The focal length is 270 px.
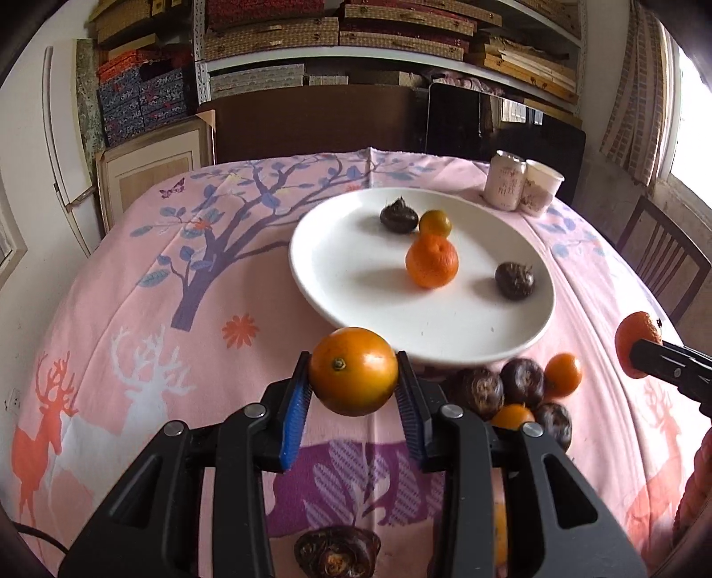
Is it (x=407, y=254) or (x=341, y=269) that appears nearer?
(x=407, y=254)

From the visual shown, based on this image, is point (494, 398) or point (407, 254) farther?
point (407, 254)

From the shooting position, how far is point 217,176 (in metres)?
0.436

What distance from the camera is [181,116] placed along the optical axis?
0.848m

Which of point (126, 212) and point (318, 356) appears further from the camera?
point (126, 212)

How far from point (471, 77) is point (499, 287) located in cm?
125.2

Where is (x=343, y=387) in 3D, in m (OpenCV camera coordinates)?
(-0.003, 0.034, 0.096)

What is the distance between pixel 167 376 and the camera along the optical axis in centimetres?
17.0

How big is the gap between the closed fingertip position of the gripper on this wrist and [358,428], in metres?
0.059

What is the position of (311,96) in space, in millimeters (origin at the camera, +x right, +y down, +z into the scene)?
(-159, -762, 859)

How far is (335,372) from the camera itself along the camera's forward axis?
0.097 m

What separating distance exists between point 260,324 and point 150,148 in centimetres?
115.1

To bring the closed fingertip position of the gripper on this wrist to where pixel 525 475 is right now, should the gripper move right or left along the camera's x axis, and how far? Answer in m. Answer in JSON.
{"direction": "right", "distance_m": 0.046}

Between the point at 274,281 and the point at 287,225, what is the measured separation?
0.324 ft

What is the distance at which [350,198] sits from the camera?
309 mm

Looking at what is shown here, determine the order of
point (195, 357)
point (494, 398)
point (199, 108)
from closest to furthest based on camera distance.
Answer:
point (494, 398) → point (195, 357) → point (199, 108)

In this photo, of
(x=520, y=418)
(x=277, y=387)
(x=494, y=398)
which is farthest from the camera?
(x=494, y=398)

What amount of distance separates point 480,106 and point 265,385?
1.214 m

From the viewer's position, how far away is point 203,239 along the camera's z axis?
0.979ft

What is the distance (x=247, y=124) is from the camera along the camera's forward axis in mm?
885

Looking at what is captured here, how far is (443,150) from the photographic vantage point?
0.979 metres

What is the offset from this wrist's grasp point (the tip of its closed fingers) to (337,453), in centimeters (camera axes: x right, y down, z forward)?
(-0.9, 6.3, 1.6)

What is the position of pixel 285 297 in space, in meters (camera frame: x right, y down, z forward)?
(-0.058, 0.004, 0.233)

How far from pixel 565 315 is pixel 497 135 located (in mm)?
1075

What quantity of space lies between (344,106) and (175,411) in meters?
1.109

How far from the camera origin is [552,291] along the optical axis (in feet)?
0.661

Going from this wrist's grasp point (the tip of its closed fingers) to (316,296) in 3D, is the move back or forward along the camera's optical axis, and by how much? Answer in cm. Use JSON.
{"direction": "forward", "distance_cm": 5.7}
